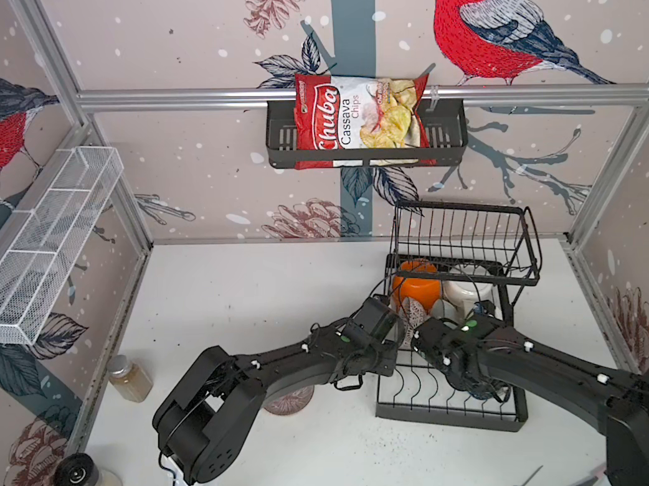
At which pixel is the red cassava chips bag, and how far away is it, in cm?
(330, 111), 88.2 cm
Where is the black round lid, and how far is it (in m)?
(76, 465), 0.742 m
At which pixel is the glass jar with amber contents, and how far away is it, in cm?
(127, 378), 88.2 cm
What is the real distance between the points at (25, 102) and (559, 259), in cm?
125.2
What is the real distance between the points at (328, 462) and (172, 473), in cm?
38.1
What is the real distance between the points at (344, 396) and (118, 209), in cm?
74.7
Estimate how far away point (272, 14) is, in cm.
85.6
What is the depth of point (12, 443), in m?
0.783
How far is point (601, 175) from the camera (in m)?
1.109
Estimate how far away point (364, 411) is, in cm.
92.1
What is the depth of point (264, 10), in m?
0.852
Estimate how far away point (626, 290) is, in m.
1.060
